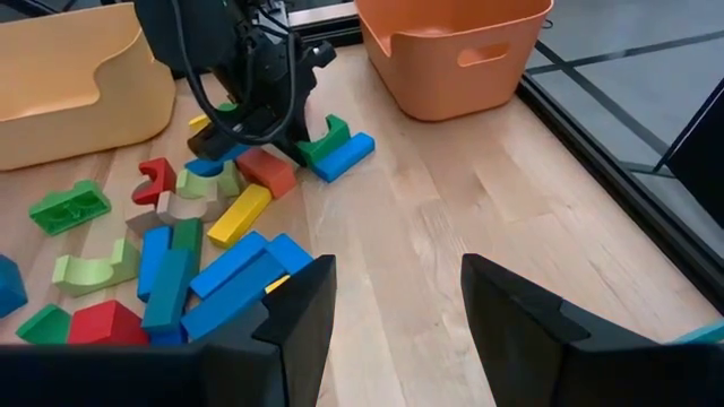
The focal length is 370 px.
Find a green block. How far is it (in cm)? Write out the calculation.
Pixel: (66, 208)
Endpoints: (62, 192), (77, 226)
Size in pixels = √((77 - 62)² + (226 - 192)²) = 37 px
True size ≈ 3.8 cm
Distance from the camera = focal length × true size / size in pixels = 370 × 3.8 / 37 = 38.0 cm
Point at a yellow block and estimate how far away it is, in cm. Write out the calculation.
Pixel: (230, 227)
Endpoints: (215, 244), (265, 187)
Size in pixels = √((265 - 215)² + (244 - 187)²) = 76 px
True size ≈ 7.7 cm
Distance from the camera = focal length × true size / size in pixels = 370 × 7.7 / 76 = 37.5 cm
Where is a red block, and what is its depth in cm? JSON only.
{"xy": [104, 323], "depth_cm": 25.4}
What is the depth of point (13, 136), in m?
0.434
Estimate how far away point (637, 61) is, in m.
1.939
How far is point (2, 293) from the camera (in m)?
0.323
